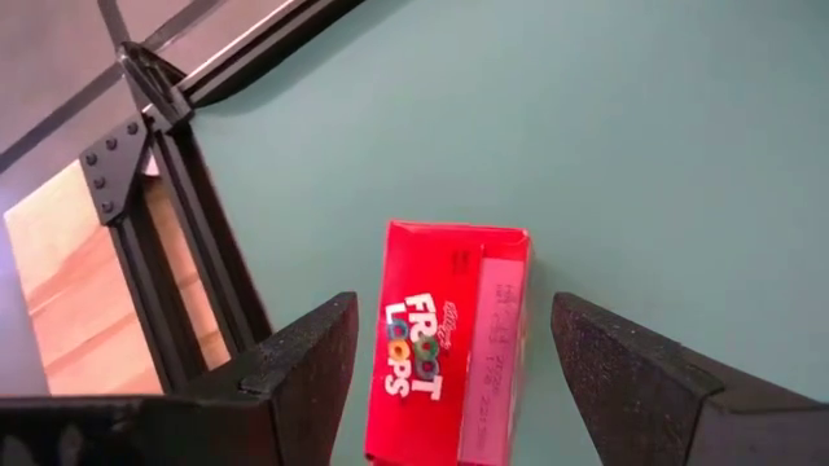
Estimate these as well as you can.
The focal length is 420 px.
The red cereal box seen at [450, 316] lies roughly 1.1 cm from the fingertips.
